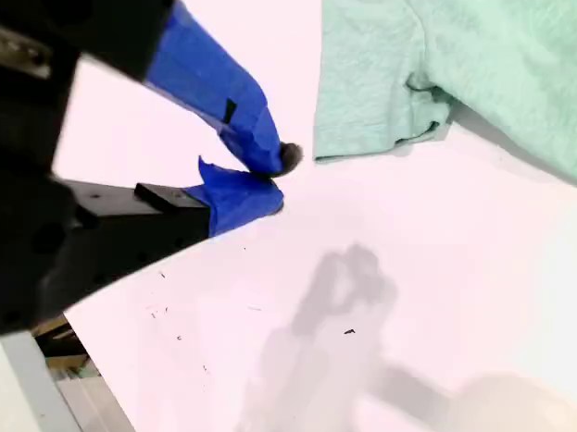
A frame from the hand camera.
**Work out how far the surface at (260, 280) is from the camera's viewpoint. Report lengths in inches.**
7.2 in

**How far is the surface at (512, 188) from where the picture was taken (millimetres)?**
119 mm

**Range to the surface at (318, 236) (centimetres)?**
16.6 cm

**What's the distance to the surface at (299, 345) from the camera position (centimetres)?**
16.2 cm

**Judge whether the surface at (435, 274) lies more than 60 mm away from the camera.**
yes

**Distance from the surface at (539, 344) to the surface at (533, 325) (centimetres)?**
0.6 cm

